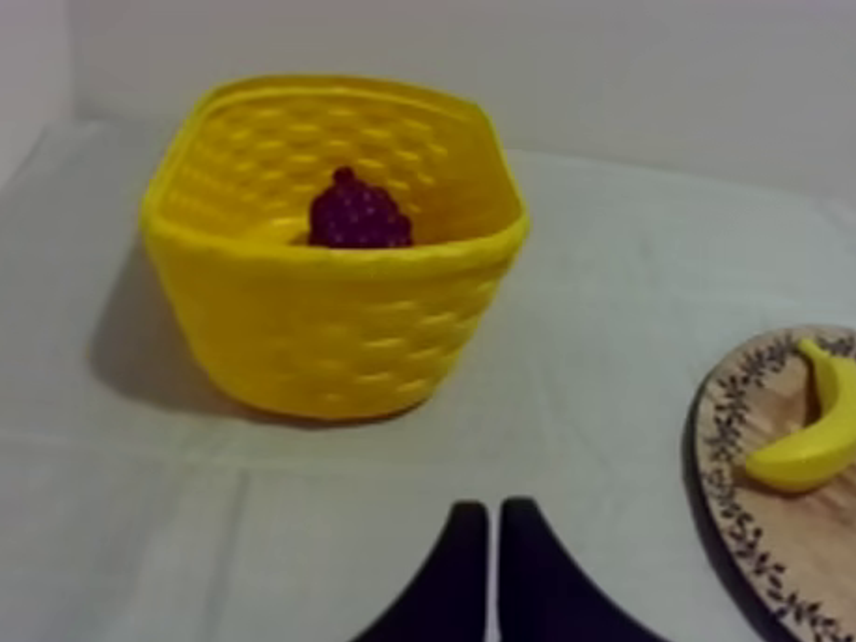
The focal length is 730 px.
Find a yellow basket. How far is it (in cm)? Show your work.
Position in the image: (332, 307)
Endpoints: (146, 248), (521, 248)
Size in the image = 521 - 146 = 375 px
Real size ≈ 17.6 cm
Depth = focal length × real size / size in the image = 730 × 17.6 / 375 = 34.3 cm
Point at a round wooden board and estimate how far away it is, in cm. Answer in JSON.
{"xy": [819, 544], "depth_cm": 35.8}
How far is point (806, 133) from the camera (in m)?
0.69
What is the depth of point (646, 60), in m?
0.64
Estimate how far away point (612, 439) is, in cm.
40.7
